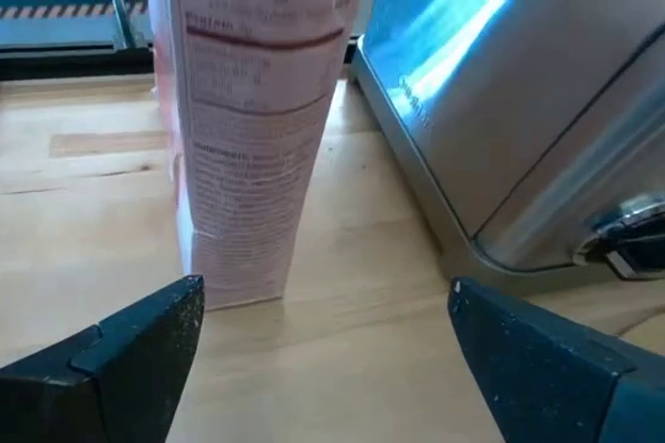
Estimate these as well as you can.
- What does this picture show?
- It shows a close view from a gripper over a pale wooden surface, with a printed box standing upright and a silvery metal appliance to its right.
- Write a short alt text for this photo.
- A gripper's two dark jaws reach over a light wooden surface toward a pinkish box and a shiny metal appliance.
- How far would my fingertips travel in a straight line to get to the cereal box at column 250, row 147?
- 50 mm
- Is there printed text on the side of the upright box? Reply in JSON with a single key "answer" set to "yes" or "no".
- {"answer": "yes"}
